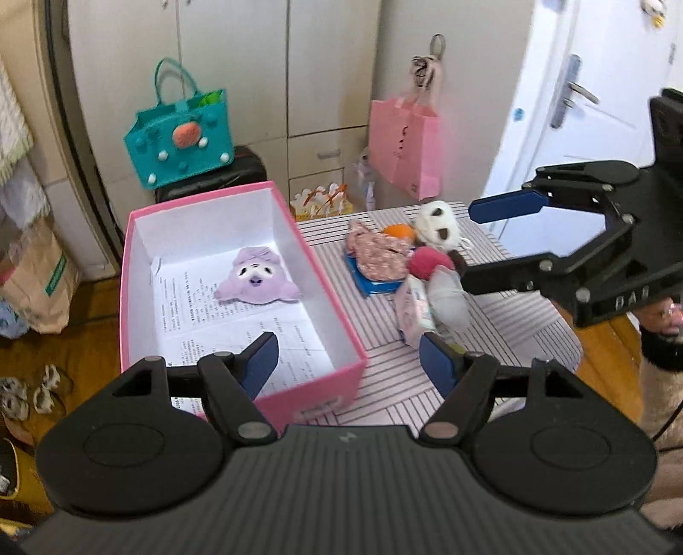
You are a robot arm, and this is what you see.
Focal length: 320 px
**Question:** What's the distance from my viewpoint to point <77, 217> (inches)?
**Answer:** It's 37.0 inches away.

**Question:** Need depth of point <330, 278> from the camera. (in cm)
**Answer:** Its depth is about 45.3 centimeters.

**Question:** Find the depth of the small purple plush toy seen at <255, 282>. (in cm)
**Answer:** Somewhere near 38.7 centimeters.

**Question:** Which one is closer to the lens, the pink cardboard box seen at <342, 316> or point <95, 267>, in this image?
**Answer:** The pink cardboard box seen at <342, 316>, by the look of it.

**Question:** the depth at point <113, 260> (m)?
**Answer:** It's 1.146 meters away.

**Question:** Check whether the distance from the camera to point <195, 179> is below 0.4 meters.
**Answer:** no

